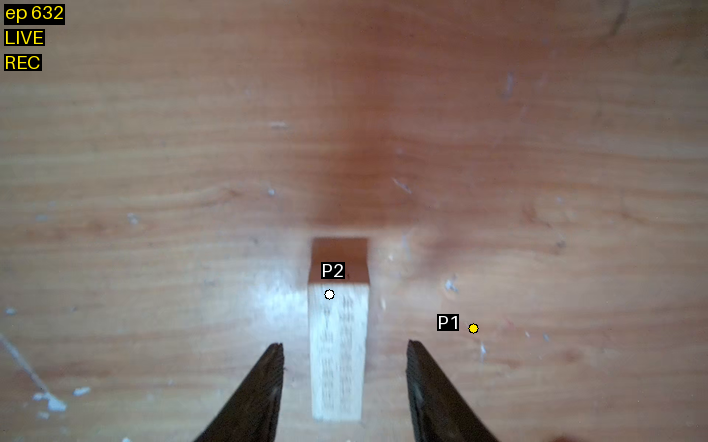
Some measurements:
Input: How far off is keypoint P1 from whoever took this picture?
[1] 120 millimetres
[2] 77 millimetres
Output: 1
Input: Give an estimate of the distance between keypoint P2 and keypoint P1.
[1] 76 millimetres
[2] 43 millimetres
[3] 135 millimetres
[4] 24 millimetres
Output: 1
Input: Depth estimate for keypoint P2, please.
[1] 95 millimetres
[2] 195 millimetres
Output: 1
